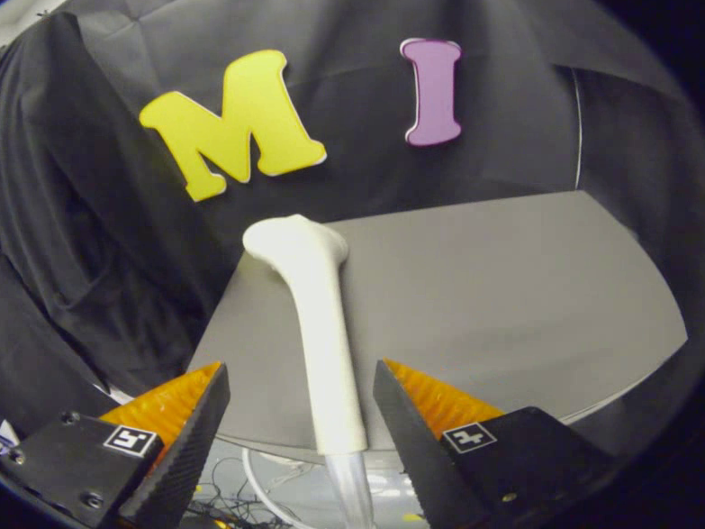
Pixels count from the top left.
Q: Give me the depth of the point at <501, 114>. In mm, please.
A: 526
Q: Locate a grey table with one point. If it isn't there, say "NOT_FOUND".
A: <513, 301>
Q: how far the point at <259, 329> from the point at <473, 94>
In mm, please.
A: 678
